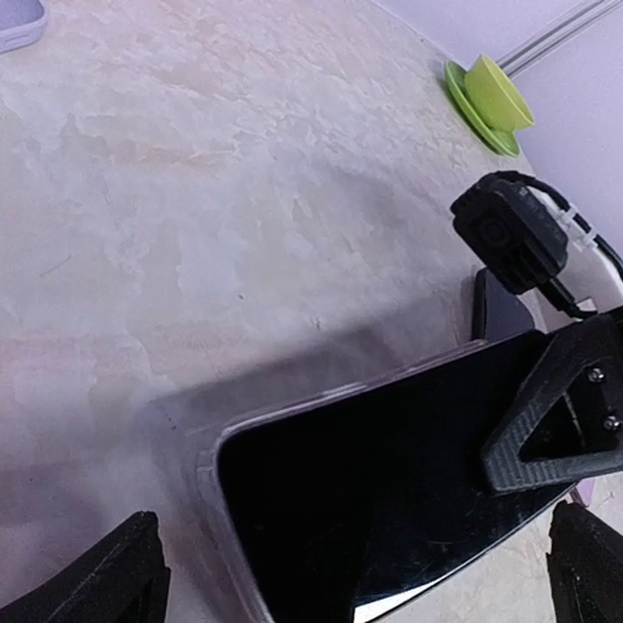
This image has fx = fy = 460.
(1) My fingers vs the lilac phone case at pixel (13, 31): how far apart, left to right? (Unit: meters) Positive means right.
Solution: -0.131
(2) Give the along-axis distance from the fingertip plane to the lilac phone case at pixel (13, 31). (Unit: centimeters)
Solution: 9.3
